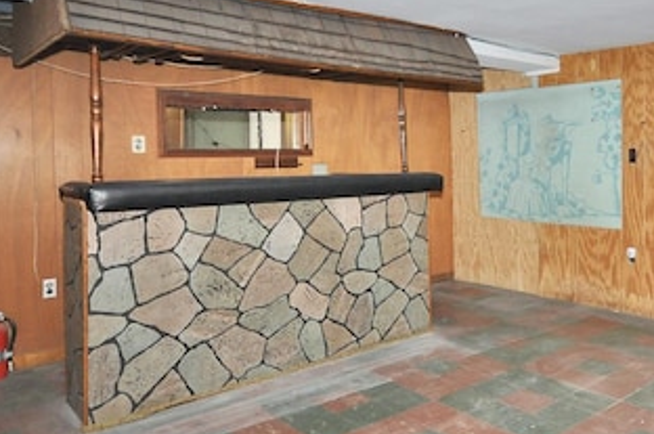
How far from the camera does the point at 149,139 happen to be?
15.5 feet

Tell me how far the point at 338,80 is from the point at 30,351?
3118mm

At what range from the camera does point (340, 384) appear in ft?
12.6

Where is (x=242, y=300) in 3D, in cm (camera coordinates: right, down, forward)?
(-49, 51, 389)

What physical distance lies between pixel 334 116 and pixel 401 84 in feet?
3.30

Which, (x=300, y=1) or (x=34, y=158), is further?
(x=34, y=158)

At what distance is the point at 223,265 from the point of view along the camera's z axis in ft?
12.5

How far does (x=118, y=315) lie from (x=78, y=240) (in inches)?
18.4

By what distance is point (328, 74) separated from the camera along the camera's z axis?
4.94m

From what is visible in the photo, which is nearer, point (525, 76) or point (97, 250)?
point (97, 250)

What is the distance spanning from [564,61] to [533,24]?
1434mm

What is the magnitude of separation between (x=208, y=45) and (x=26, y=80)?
69.4 inches

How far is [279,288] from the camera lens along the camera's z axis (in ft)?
13.2

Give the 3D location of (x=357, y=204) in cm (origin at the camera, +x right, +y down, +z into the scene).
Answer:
(25, -10, 434)

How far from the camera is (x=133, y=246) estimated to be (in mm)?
3517

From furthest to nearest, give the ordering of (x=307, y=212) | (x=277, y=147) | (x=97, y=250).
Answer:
1. (x=277, y=147)
2. (x=307, y=212)
3. (x=97, y=250)

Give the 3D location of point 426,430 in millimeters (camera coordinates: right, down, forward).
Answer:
(546, 1117, 3080)

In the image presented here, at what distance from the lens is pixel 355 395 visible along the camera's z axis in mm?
3646

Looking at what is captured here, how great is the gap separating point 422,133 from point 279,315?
3.05 m

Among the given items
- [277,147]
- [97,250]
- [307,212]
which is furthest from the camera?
[277,147]

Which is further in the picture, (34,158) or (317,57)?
(34,158)

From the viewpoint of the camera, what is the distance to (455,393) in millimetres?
3499

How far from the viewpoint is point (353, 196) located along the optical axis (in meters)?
4.28
